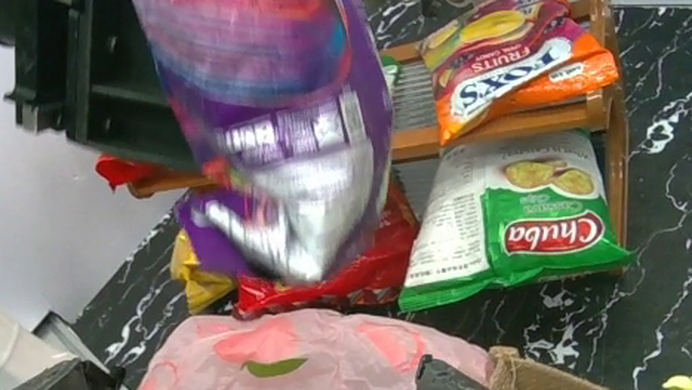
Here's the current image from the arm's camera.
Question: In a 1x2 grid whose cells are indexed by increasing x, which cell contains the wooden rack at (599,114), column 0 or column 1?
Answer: Column 1

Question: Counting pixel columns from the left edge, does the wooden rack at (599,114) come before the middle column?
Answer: No

